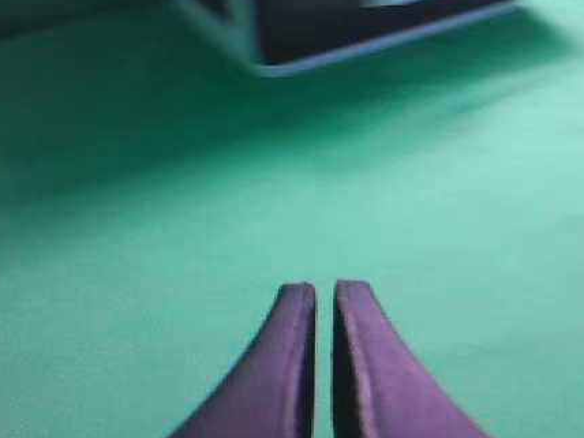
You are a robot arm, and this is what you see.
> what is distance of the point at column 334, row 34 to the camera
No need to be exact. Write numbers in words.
Six hundred twenty-two millimetres
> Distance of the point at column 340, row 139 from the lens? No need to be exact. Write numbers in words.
Five hundred twenty-four millimetres
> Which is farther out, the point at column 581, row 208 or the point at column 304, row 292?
The point at column 581, row 208
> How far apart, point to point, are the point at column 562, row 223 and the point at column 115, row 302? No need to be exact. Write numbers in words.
Two hundred eighty-three millimetres
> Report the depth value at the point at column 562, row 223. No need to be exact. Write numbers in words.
Four hundred thirty-three millimetres
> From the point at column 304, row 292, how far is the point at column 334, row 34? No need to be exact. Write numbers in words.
Five hundred forty-five millimetres
